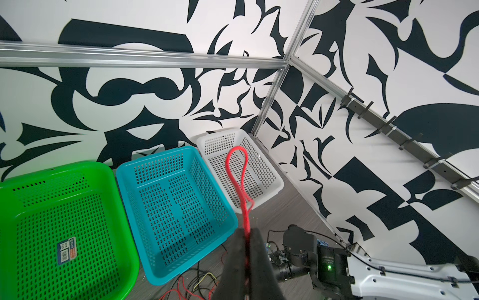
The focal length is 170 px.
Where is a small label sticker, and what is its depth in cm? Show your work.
Position in the image: (67, 253)
Opposite edges: (66, 240), (67, 261)
Size in the image = sqrt((67 - 66)^2 + (261 - 240)^2) = 21 px
Real size: about 5.1 cm
Distance = focal length * real size / size in the image = 170 * 5.1 / 21 = 41.3 cm
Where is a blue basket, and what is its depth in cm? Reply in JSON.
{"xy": [182, 217], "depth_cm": 58.2}
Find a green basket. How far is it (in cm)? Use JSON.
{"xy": [63, 218], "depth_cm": 47.1}
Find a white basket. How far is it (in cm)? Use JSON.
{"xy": [263, 181], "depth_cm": 77.2}
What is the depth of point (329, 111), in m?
0.715
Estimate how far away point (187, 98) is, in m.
0.612
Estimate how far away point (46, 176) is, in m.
0.447
